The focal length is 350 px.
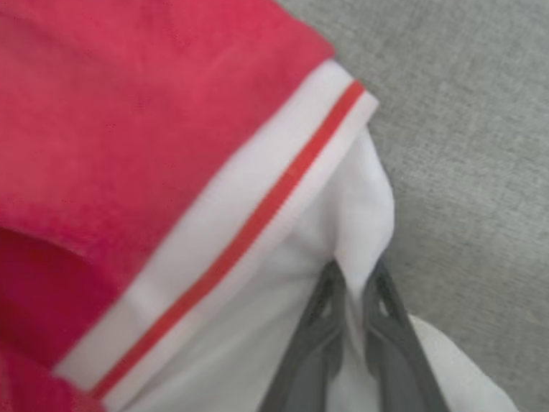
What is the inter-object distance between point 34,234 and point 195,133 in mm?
41

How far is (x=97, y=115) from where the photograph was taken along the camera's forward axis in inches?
3.53

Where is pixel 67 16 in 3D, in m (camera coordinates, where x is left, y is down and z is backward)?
(0.048, -0.044, -0.092)

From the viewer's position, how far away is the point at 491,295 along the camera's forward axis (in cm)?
8.6

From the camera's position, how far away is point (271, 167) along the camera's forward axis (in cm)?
8.5

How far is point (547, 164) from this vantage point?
0.287 feet

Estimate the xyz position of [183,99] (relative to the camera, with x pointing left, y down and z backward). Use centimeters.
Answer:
(2.1, -2.5, -8.9)

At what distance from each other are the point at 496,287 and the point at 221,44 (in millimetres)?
94

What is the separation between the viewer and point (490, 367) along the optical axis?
8.5 centimetres

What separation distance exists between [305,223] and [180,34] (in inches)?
2.13

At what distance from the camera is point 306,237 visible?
0.09 meters

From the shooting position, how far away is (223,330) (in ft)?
0.29

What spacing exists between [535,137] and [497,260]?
3.7cm

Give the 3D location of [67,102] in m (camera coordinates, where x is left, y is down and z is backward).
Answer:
(0.047, -0.024, -0.090)

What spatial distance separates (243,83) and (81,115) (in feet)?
0.12

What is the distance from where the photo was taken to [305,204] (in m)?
0.08

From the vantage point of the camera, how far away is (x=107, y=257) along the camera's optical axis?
88 millimetres
